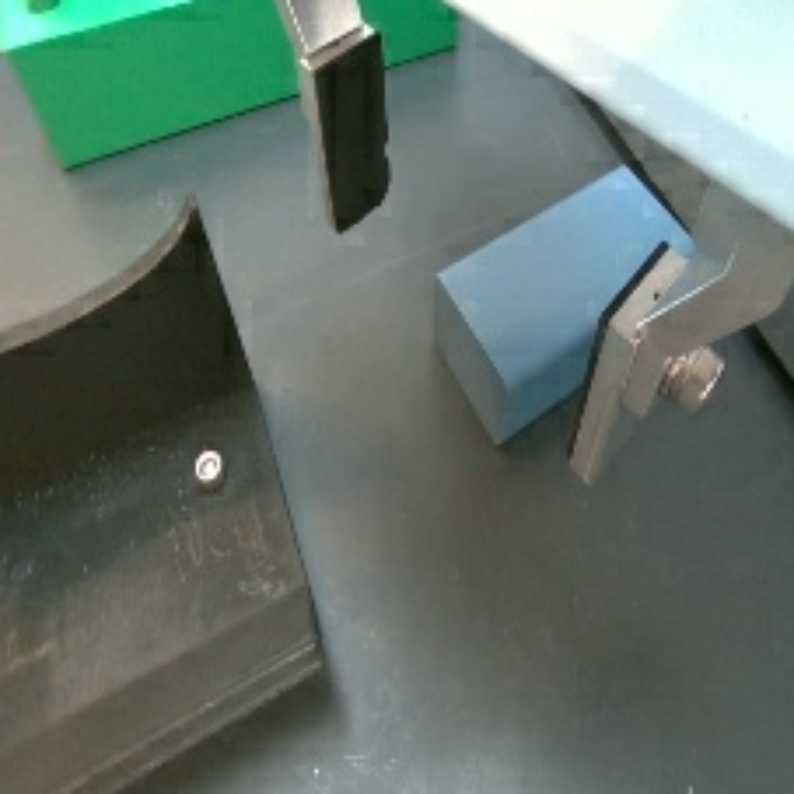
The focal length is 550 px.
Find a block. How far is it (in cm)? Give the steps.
Pixel: (519, 316)
Endpoints: (453, 369), (674, 222)
Size in the image = √((674 − 453)² + (369 − 222)²) = 265 px
Physical size ≈ 10.4 cm
Depth = focal length × physical size / size in the image = 550 × 10.4 / 265 = 21.6 cm
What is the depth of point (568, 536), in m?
0.204
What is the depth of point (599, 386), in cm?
11.8
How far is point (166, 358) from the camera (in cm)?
19.3
